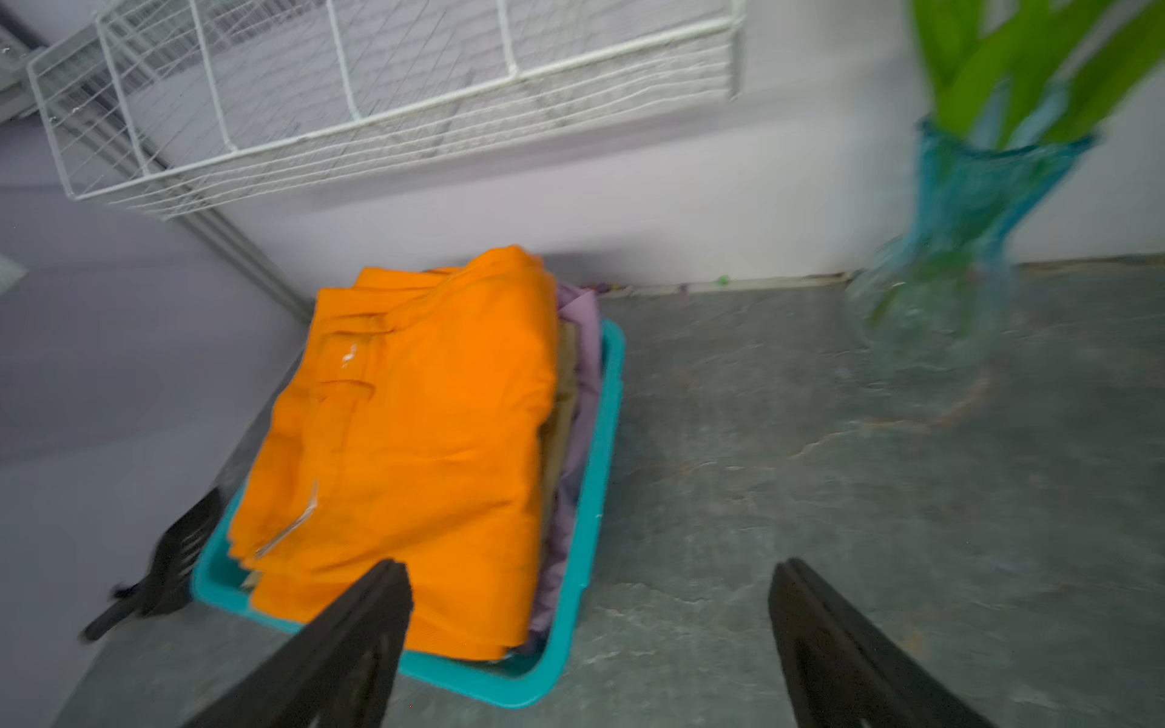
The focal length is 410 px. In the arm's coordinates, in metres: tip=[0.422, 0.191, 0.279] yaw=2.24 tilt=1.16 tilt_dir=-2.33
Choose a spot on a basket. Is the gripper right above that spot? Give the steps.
Basket: pixel (511, 684)
Where the gripper would land: (690, 672)
Offset right in the picture ≈ -0.092 m
Offset up in the picture ≈ -0.010 m
Picture right, in the arm's axes = (cos(yaw), sin(yaw)) = (cos(2.24), sin(2.24)) = (-0.620, 0.784)
Picture up, in the arm's axes = (-sin(yaw), cos(yaw)) = (-0.784, -0.620)
Move = offset right × picture right + offset up × picture up = -0.092 × (-0.620, 0.784) + (-0.010) × (-0.784, -0.620) = (0.065, -0.066) m
New position = tip + move = (0.422, 0.191) + (0.065, -0.066) = (0.487, 0.125) m
Length of the move = √(0.065² + (-0.066)²) = 0.093 m
Lined up (within 0.02 m)? 0.093 ≥ 0.02, so no
